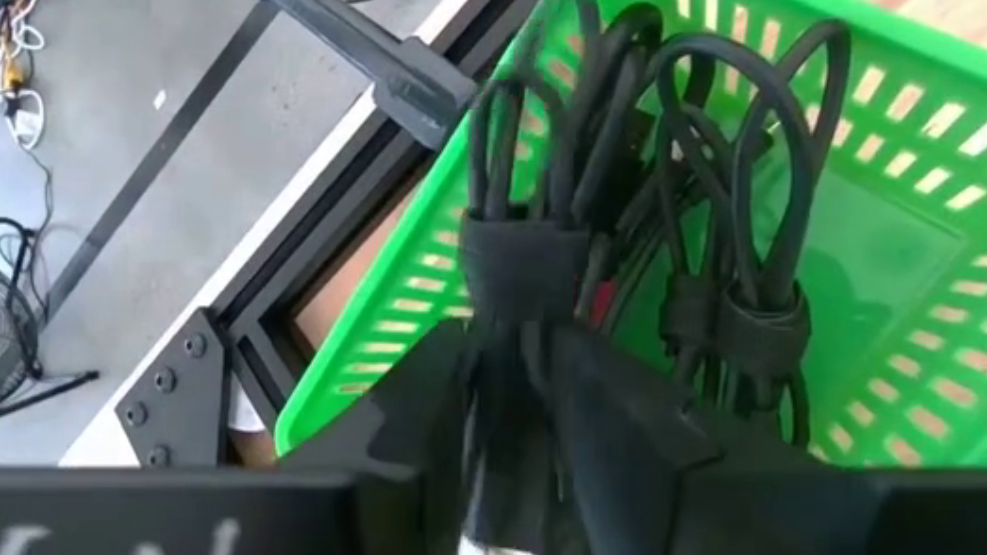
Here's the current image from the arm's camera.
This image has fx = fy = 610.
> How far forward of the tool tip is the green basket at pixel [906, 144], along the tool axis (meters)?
0.033
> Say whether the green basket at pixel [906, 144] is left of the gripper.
no
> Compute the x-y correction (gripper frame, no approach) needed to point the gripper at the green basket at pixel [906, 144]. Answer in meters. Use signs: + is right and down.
(0.086, -0.031)
